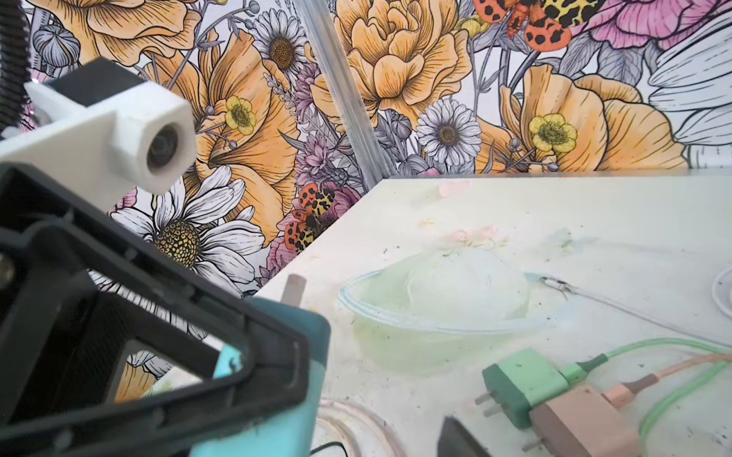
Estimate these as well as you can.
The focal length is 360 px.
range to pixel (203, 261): 59 centimetres.
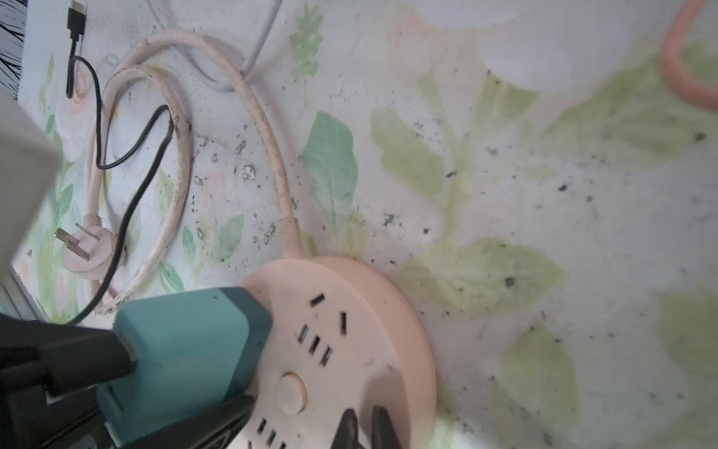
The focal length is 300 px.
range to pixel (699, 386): 8 centimetres.
